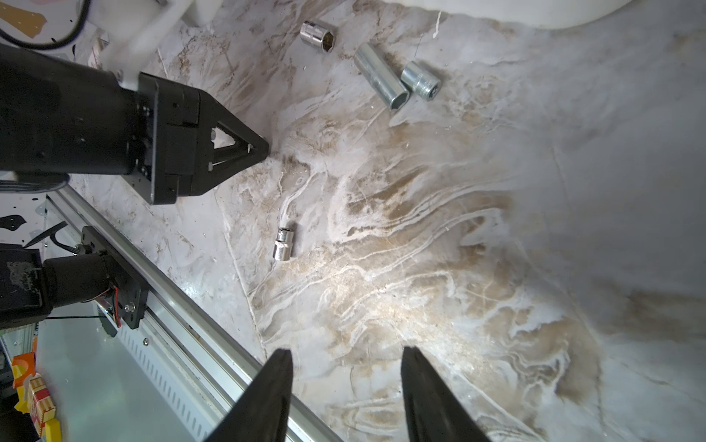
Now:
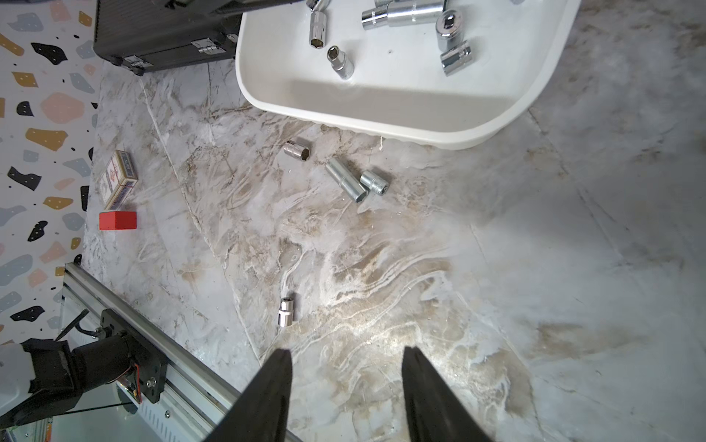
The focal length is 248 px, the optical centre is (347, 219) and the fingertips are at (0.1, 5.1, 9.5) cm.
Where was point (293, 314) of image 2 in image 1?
[292, 248]
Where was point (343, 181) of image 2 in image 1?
[377, 76]
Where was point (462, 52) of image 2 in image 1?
out of view
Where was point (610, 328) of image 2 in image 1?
out of view
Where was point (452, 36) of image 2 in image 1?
out of view
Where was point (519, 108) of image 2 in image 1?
out of view
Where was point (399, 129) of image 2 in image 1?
out of view
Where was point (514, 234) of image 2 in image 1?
[622, 162]
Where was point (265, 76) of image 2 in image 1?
out of view
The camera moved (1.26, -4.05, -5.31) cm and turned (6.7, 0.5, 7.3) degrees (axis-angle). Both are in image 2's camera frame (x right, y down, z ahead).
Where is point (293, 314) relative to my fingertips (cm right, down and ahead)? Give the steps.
In image 1: (292, 248)
Lens distortion: small, but non-square pixels can throw off triangulation
Estimated depth ≈ 27.8 cm
Right of the camera ≈ -6.1 cm
Down from the camera ≈ 9.9 cm
Offset = (right, down, depth) - fingertips = (-6.1, 9.9, 27.8) - (0.1, 5.1, 9.5) = (-6.2, 4.8, 18.3) cm
Between the fingers? no
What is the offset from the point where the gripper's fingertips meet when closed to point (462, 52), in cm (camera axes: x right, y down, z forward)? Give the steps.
In image 1: out of view, so can't triangulate
Estimated depth ≈ 19.0 cm
Right of the camera ≈ 8.8 cm
Down from the camera ≈ -11.9 cm
Offset = (right, down, depth) - fingertips = (8.8, -11.9, 19.0) - (0.1, 5.1, 9.5) = (8.7, -17.0, 9.5) cm
Between the fingers? no
